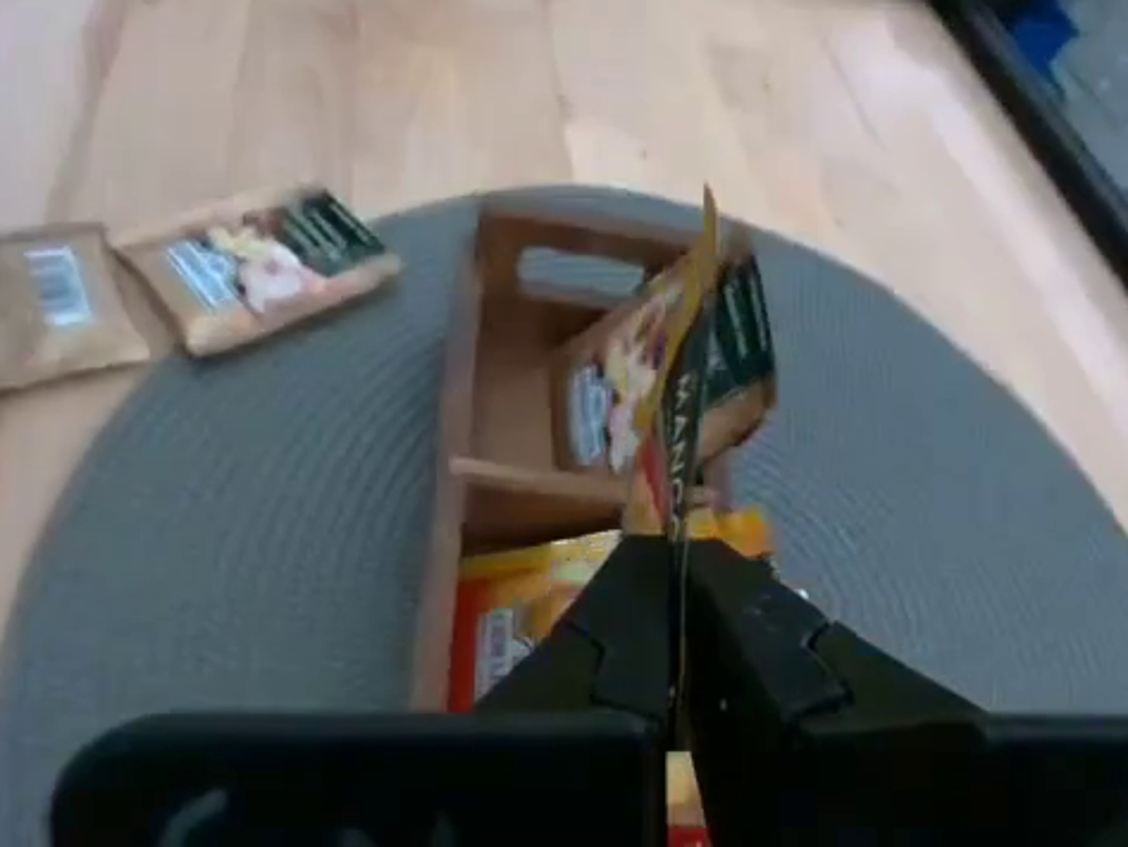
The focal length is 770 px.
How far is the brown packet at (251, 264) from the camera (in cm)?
25.9
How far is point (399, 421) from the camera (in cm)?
24.9
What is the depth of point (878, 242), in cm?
37.1
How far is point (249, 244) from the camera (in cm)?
27.0
